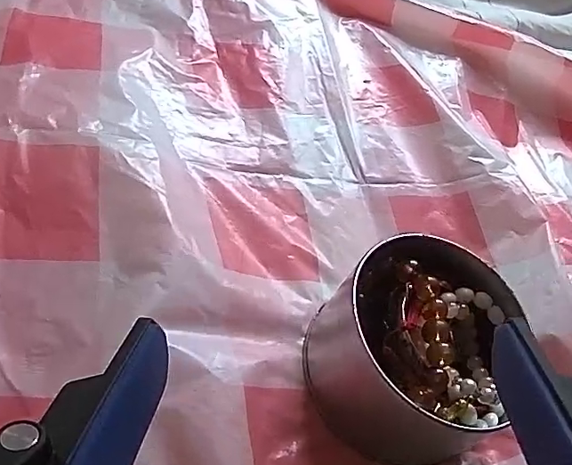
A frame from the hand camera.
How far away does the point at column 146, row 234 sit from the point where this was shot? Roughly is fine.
Its depth is about 23cm.
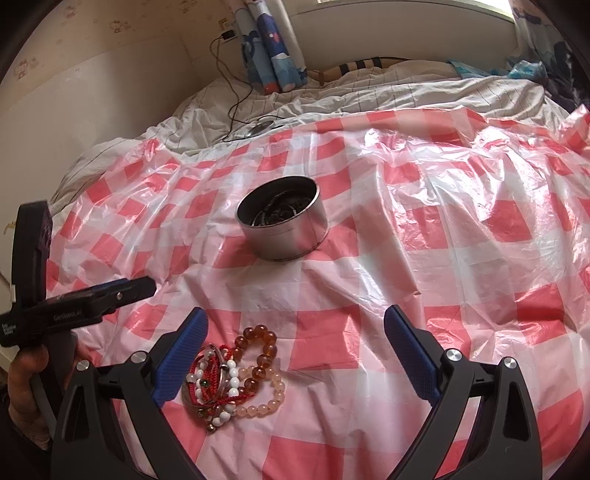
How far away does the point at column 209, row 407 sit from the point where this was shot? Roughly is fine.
Its depth is about 14cm.
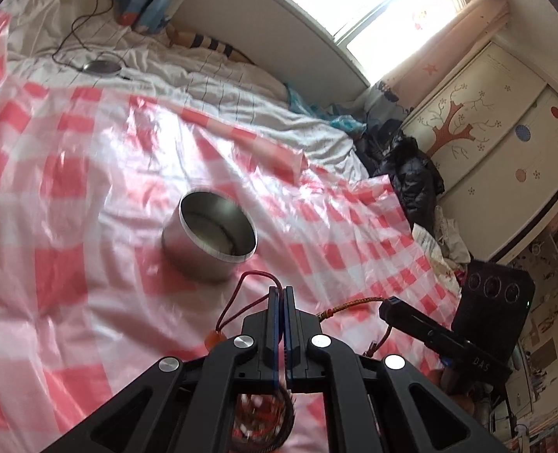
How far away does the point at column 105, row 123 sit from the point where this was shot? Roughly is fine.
Its depth is about 26cm.
